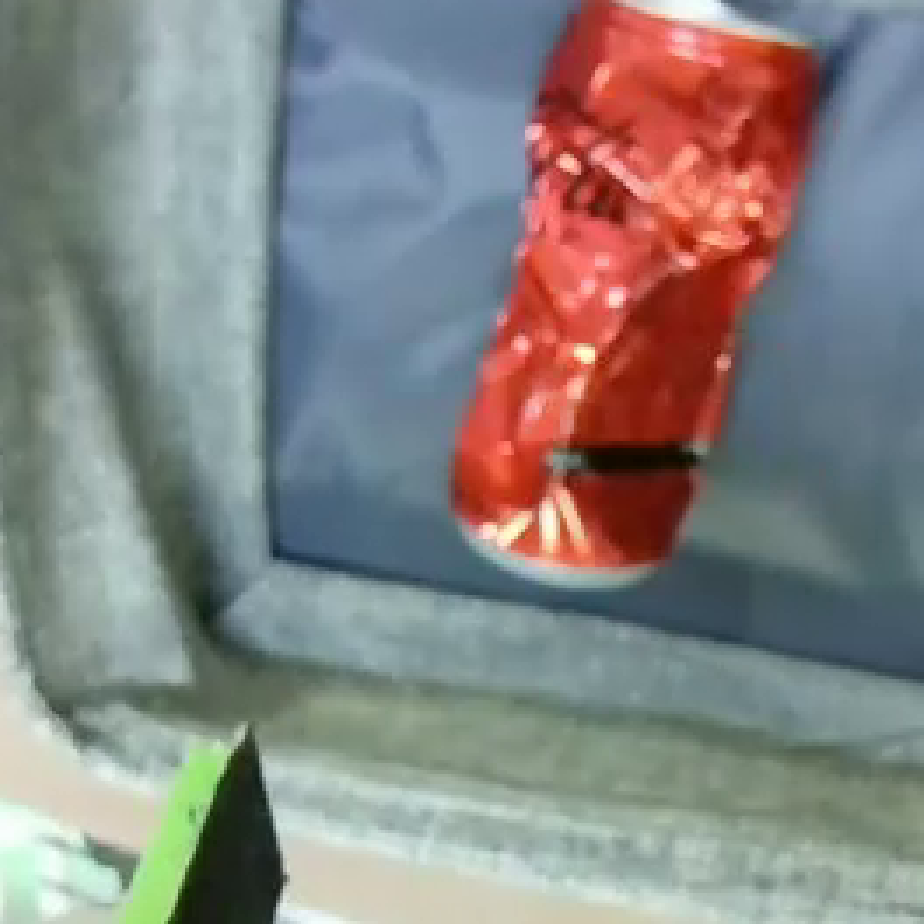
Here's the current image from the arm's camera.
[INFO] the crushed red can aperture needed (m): 0.048
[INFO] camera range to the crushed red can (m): 0.257
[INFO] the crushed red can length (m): 0.121
